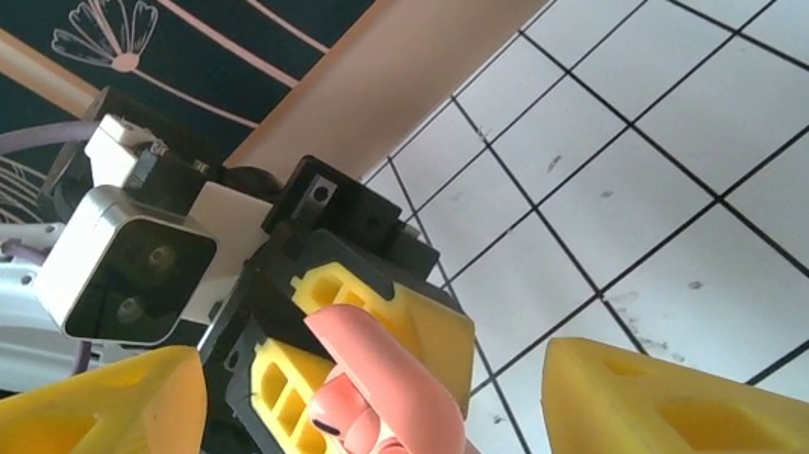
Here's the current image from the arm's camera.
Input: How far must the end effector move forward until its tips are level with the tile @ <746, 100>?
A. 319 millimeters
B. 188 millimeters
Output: A
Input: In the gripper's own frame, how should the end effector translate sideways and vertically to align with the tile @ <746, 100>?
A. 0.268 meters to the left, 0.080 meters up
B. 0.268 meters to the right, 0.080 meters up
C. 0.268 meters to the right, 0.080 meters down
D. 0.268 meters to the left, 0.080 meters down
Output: C
